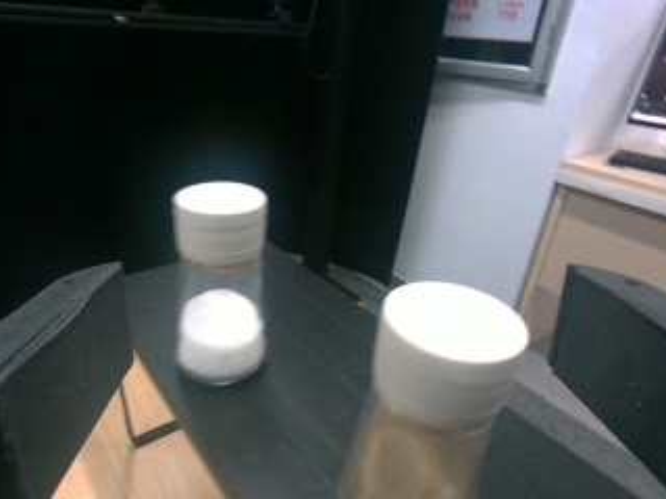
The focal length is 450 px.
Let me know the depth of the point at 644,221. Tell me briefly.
It's about 1.33 m away.
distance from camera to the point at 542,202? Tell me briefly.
Maybe 1.57 m.
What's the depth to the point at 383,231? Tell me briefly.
Its depth is about 1.92 m.
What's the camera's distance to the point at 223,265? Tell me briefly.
0.27 m or so.
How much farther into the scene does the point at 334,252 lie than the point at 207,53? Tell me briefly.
It's 0.63 m deeper.
